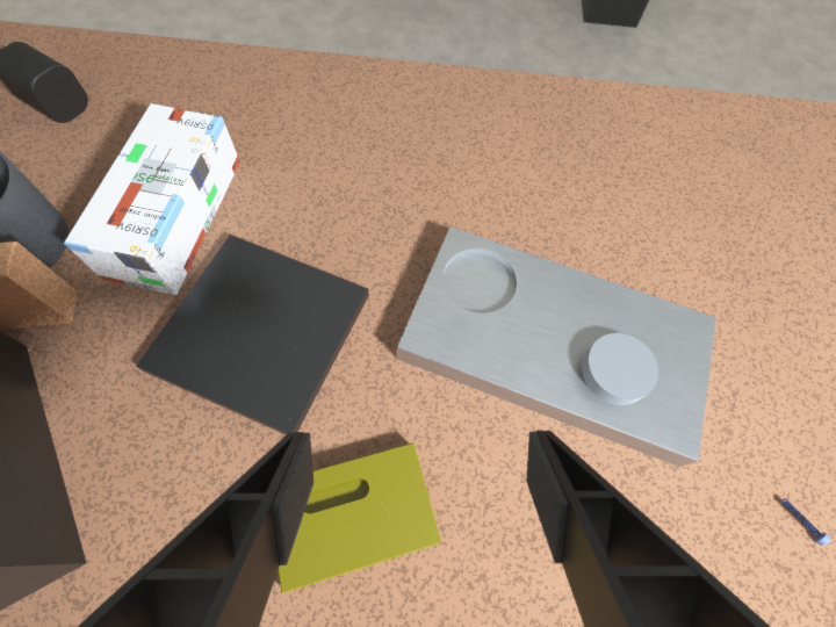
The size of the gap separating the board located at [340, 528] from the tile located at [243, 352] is 19 mm.
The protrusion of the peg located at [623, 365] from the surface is 10 mm.
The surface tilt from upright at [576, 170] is 90°.
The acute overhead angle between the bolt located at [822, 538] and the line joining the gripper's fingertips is 52°.
